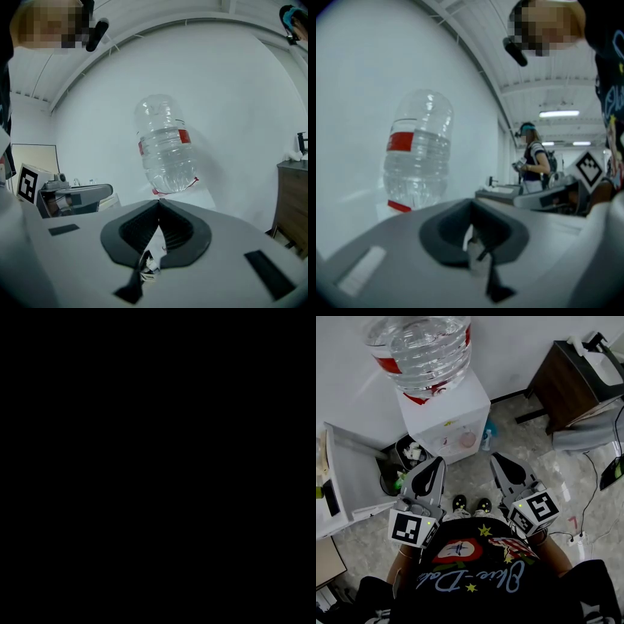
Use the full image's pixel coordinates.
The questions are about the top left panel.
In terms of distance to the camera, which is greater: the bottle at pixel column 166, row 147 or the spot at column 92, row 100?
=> spot at column 92, row 100
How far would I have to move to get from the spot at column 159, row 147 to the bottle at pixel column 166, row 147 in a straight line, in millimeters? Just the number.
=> 25
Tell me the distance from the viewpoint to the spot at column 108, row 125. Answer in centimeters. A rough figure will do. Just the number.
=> 76
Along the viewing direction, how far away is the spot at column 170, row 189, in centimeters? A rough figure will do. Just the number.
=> 34
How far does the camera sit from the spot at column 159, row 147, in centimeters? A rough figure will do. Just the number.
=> 34
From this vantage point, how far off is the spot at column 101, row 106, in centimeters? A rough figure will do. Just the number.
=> 81
